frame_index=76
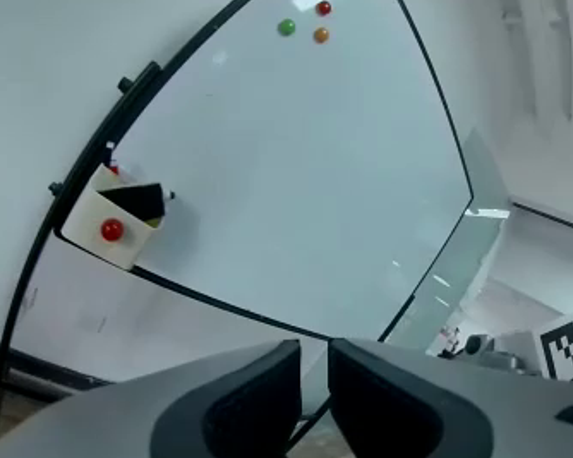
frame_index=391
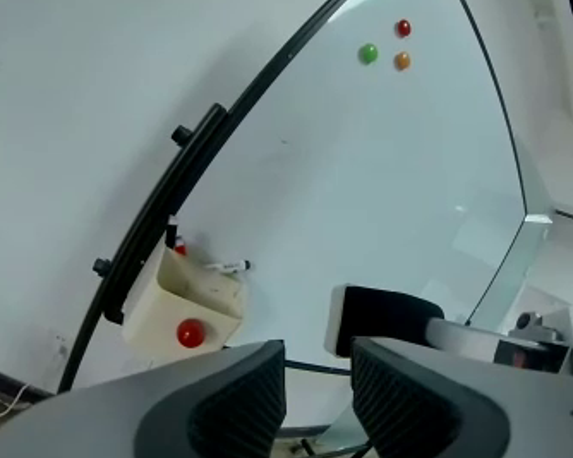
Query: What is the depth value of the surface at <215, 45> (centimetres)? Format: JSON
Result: {"answer_cm": 27.4}
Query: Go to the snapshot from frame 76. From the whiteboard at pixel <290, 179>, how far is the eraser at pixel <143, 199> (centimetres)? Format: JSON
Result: {"answer_cm": 30.3}
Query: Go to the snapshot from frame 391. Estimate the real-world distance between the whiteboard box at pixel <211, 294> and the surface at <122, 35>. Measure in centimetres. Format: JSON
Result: {"answer_cm": 32.2}
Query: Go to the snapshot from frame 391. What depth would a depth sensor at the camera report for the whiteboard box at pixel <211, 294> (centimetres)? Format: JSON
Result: {"answer_cm": 29.9}
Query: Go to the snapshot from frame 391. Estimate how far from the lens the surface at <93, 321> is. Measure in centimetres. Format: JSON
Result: {"answer_cm": 31.1}
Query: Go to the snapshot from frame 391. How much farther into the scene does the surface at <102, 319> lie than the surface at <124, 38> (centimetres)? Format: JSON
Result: {"answer_cm": 10.2}
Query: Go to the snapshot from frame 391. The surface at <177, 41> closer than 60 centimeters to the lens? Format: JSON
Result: {"answer": true}
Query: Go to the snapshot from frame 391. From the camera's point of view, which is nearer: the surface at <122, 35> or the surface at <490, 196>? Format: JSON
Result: {"answer": "surface at <122, 35>"}
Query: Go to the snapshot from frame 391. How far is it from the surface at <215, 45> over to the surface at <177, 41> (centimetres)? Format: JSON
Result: {"answer_cm": 4.6}
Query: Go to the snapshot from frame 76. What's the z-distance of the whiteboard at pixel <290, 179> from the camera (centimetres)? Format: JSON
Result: {"answer_cm": 55.4}
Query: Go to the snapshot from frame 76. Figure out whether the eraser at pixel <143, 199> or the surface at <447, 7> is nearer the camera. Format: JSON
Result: {"answer": "eraser at pixel <143, 199>"}
